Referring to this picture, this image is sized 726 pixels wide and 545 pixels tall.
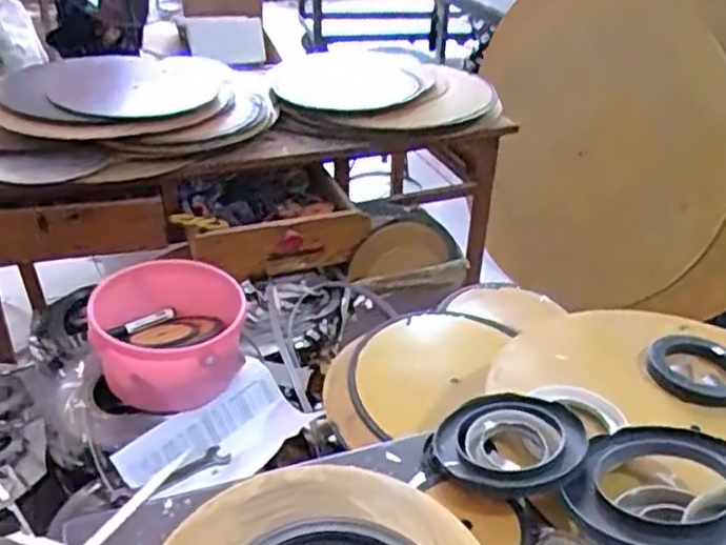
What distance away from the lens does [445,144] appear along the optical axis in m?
1.56

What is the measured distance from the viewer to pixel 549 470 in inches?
27.94

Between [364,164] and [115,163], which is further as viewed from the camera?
[364,164]

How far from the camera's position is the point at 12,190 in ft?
3.83

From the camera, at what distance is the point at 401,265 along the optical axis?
4.603 feet

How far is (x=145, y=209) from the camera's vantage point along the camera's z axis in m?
1.22

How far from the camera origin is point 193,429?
1016 mm

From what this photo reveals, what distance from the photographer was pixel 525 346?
3.135ft

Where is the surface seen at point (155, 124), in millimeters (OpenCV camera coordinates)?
(-350, -249, 1218)

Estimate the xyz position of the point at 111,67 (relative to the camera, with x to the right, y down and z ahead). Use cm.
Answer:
(-46.4, -37.7, 133.2)

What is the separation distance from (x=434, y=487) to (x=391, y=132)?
896 millimetres

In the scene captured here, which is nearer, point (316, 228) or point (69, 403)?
point (69, 403)

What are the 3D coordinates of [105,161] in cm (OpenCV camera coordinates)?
(-43.4, -18.7, 122.2)

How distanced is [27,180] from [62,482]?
0.48 metres

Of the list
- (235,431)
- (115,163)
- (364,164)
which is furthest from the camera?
(364,164)

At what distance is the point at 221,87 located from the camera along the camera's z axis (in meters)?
1.61

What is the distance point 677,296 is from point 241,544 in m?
1.72

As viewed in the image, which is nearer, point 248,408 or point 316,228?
point 248,408

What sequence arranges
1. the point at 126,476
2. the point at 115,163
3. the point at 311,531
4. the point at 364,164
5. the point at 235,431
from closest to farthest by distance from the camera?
the point at 311,531 < the point at 126,476 < the point at 235,431 < the point at 115,163 < the point at 364,164

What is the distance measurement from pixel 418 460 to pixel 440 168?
1.73 m

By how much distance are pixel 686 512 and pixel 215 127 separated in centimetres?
101.7

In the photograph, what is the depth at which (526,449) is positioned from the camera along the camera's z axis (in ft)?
2.55

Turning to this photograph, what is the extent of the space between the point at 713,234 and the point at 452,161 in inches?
33.05
